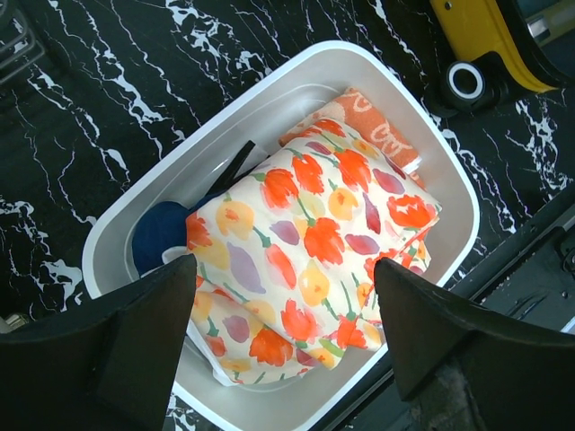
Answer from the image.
(1) Is the folded floral cloth at (305,242) to the gripper's left or to its right? Tell me briefly.
Solution: Right, that's it.
(2) The luggage at (476,27) is how far from the camera? A rough figure will do. Answer in a sentence.
Solution: I'd estimate 41 cm.
(3) Forward distance along the gripper's pointing direction, fingertips to the folded floral cloth at (305,242)? A rough figure will do. Tell me briefly.
Solution: 8 cm ahead.
(4) If I wanted my jaws lined up with the orange cloth at (377,125), how far would I slide sideways? A rough figure will do. Tell me briefly.
Solution: 10 cm right, approximately.
(5) How far is it from the fingertips to the white tray at (269,81)? A rough figure will do. Tell me briefly.
Solution: About 23 cm from the white tray at (269,81).
